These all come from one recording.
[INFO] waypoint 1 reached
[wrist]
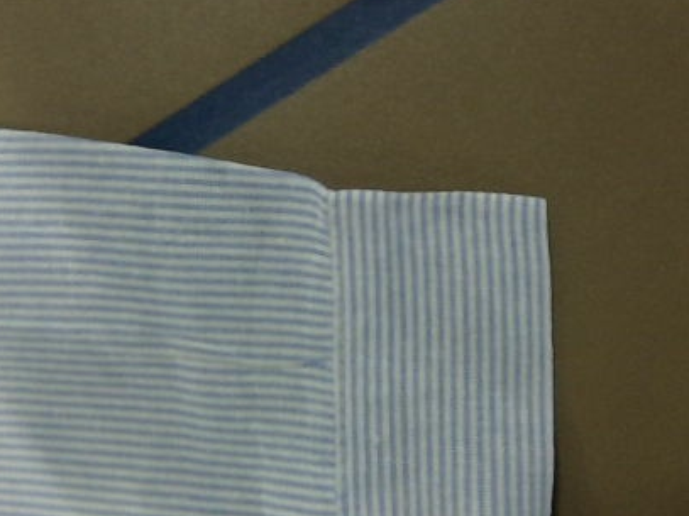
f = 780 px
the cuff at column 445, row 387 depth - 16.4 cm
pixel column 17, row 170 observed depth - 17.9 cm
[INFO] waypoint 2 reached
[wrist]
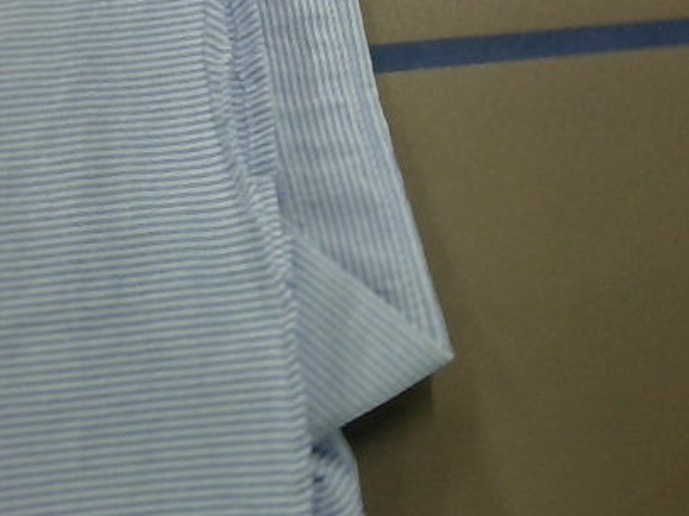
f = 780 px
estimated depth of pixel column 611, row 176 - 24.1 cm
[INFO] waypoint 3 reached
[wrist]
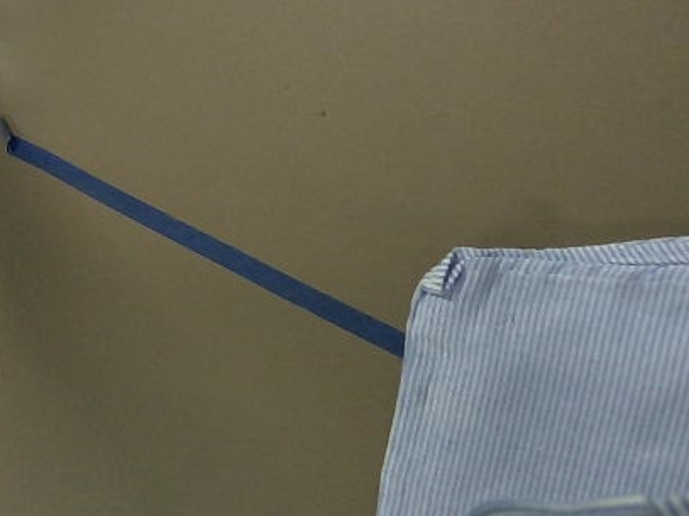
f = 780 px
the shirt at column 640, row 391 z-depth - 27.0 cm
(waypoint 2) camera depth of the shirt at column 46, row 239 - 21.4 cm
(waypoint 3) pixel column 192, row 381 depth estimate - 35.7 cm
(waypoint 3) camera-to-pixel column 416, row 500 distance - 30.7 cm
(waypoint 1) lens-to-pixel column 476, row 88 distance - 16.0 cm
